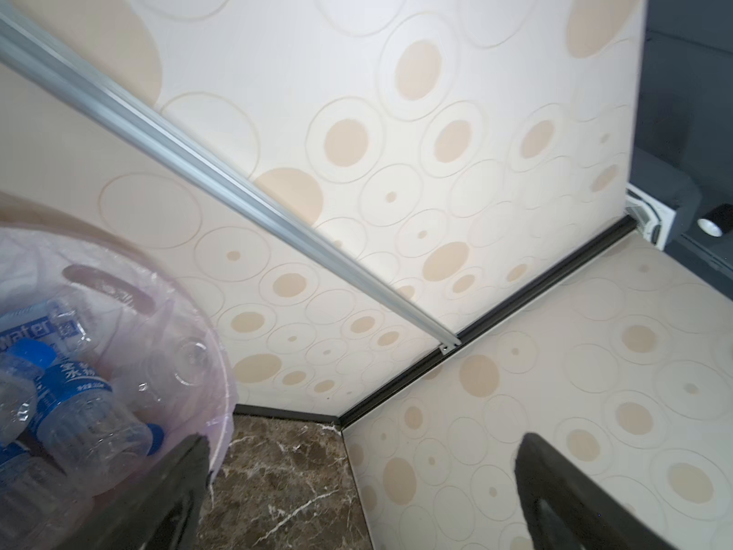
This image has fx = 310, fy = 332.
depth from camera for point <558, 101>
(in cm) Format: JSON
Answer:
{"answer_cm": 45.6}
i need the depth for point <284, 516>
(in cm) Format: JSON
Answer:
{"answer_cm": 62.3}
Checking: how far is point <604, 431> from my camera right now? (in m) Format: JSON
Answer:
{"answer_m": 0.654}
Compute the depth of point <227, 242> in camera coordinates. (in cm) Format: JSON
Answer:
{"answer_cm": 43.2}
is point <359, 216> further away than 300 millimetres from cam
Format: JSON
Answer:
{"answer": true}
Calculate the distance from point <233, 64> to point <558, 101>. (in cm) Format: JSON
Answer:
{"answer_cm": 44.3}
